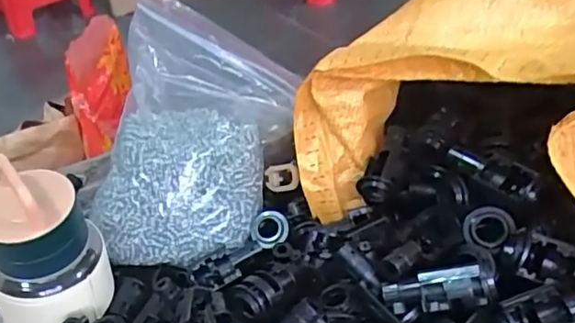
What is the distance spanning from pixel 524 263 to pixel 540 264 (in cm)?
1.1

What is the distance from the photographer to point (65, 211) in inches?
12.29

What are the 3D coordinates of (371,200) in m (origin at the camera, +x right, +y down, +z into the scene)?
(0.053, 0.026, 0.387)

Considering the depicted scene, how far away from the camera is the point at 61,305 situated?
327 millimetres

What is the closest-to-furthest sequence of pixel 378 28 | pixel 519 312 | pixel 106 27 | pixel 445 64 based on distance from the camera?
pixel 519 312 < pixel 445 64 < pixel 378 28 < pixel 106 27

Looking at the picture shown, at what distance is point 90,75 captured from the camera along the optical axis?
777 mm

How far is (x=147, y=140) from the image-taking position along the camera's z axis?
39.4 cm

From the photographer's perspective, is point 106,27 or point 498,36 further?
point 106,27

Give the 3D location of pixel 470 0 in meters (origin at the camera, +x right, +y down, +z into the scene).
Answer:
(0.110, -0.098, 0.389)

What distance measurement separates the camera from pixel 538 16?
0.391 meters

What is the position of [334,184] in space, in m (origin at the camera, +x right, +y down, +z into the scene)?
(0.032, 0.017, 0.422)

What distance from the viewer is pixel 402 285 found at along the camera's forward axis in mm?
315

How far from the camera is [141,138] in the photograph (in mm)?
398

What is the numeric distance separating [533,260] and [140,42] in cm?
30.8

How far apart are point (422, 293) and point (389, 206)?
99 millimetres

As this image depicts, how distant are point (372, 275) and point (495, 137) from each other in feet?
0.385

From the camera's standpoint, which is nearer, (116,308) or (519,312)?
(519,312)

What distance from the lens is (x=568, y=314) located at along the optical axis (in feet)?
0.993

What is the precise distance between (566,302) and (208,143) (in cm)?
23.0

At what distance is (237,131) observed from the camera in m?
0.405

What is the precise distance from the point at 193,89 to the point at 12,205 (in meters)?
0.183

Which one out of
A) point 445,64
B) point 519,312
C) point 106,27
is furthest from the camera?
point 106,27

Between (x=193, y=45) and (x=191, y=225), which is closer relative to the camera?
(x=191, y=225)
